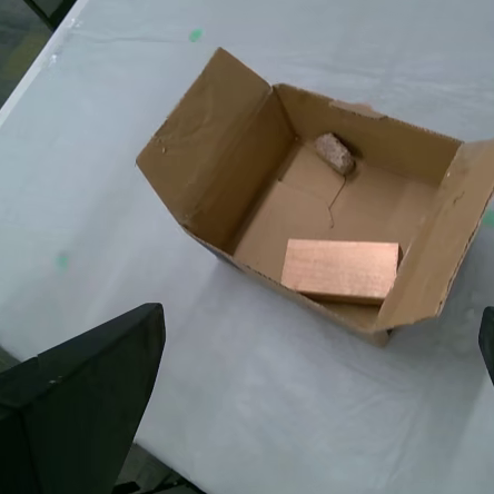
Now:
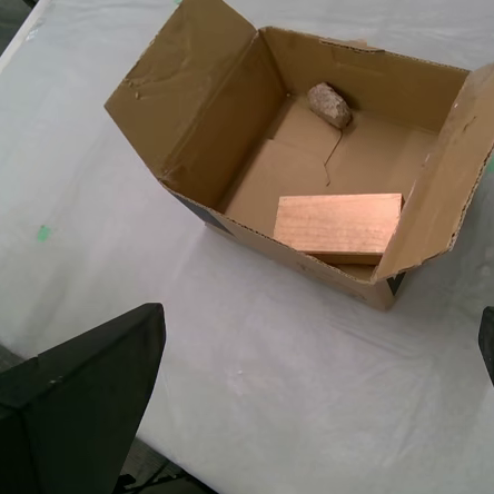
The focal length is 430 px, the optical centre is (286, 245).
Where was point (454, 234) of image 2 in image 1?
[442, 302]
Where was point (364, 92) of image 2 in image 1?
[366, 145]
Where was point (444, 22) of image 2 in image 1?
[441, 79]
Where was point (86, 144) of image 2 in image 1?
[104, 173]
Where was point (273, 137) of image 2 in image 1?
[281, 179]
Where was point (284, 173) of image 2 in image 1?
[291, 214]
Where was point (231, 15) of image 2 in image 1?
[249, 74]
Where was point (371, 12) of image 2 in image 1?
[374, 64]
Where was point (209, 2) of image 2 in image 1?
[230, 66]
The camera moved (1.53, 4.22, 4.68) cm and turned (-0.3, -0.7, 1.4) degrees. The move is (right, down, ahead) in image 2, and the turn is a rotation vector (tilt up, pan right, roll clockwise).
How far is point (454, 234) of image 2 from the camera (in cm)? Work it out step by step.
Same point in image 1: (442, 302)
Lens distortion: small
Without the rotation = (442, 302) rotated by (0.3, 0.7, -1.4) degrees = (449, 296)
Parallax in y = 296 - 234 = 62 px
Pixels from centre = 296 - 245 = 51 px
Depth = (focal length * move down - pixels from centre * move ahead) / parallax = (430 * 4.22 - 51 * 4.68) / 62 = (1814.6 - 238.68) / 62 = 1575.92 / 62 = 25.4 cm
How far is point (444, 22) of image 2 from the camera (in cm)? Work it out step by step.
Same point in image 1: (441, 79)
Lens distortion: small
Without the rotation = (441, 79) rotated by (0.3, 0.7, -1.4) degrees = (443, 72)
Parallax in y = 72 - 22 = 50 px
Pixels from centre = 72 - 245 = -173 px
Depth = (focal length * move down - pixels from centre * move ahead) / parallax = (430 * 4.22 - (-173) * 4.68) / 50 = (1814.6 - (-809.64)) / 50 = 2624.24 / 50 = 52.5 cm
